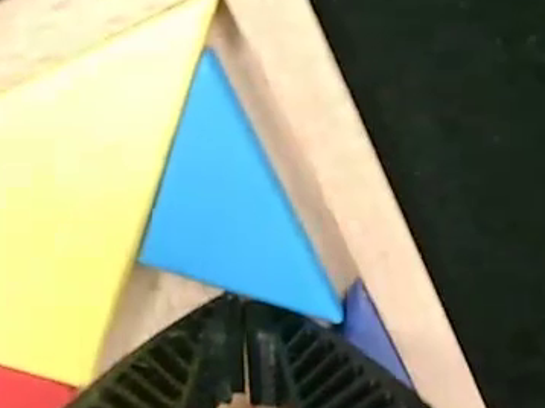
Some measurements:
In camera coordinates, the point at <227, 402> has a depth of 4.8 inches.
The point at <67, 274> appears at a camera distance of 4.8 inches.
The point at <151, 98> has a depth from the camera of 4.3 inches.
